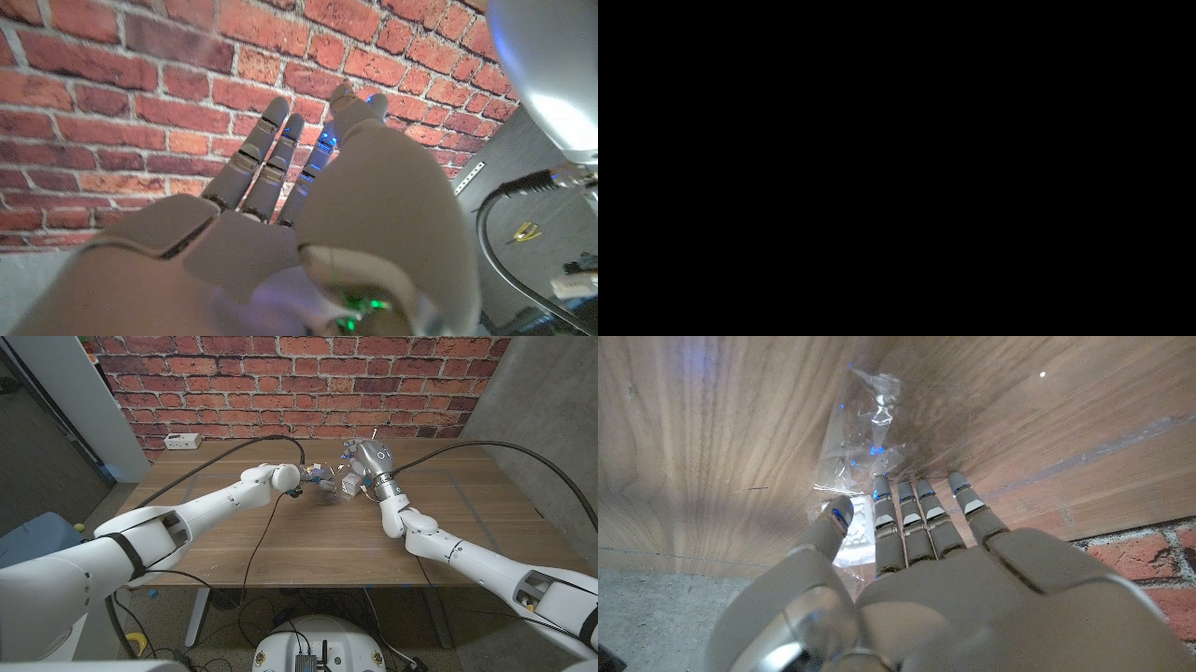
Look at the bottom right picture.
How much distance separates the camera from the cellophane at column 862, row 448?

I'd say 12 cm.

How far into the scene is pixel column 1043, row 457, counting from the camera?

Looks like 13 cm.

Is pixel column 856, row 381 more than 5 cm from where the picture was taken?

yes

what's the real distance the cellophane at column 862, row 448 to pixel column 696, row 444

9 cm or so.

